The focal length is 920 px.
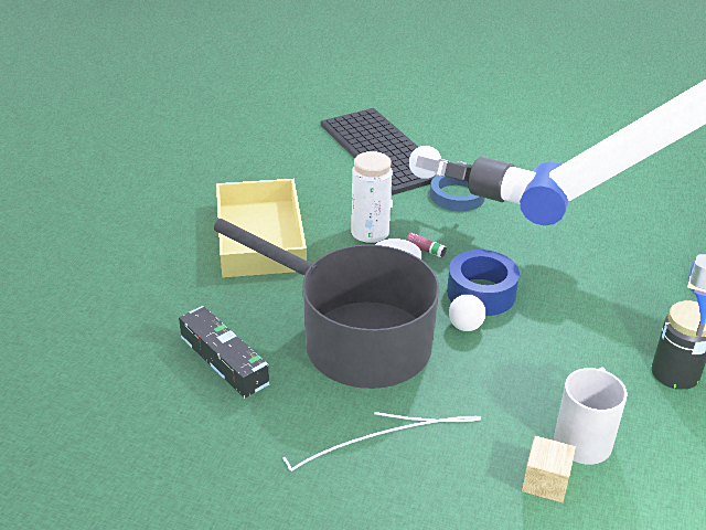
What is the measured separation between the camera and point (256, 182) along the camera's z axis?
1.690 m

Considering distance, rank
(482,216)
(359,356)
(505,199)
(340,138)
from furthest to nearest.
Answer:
(340,138), (482,216), (505,199), (359,356)

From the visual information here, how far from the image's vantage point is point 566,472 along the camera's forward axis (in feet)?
3.799

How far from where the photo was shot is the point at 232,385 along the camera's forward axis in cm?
133.9

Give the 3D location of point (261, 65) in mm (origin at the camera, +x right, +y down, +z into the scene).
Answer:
(-215, -470, 2182)

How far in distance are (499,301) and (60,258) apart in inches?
29.26

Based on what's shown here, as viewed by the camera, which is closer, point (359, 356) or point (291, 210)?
point (359, 356)

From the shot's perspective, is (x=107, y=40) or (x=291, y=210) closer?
(x=291, y=210)

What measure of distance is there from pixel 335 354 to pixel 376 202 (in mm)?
348

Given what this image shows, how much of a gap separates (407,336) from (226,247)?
0.446m

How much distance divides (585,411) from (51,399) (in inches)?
29.11

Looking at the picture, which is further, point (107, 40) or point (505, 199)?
point (107, 40)

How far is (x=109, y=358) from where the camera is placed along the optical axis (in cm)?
138.5

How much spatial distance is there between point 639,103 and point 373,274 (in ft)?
3.064

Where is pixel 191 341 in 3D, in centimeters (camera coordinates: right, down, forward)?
(-24.4, 11.6, 139.6)

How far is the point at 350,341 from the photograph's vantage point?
1.290m

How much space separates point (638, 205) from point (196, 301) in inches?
33.10

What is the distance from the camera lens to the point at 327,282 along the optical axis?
1435 mm

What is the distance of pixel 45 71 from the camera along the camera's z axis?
7.027 ft

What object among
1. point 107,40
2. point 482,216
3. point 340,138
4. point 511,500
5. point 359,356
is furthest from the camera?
point 107,40

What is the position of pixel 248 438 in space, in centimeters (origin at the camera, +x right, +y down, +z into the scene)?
(-14.3, 23.8, 126.3)

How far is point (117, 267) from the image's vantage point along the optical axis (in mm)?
1560

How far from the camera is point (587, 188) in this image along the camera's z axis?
1456 millimetres
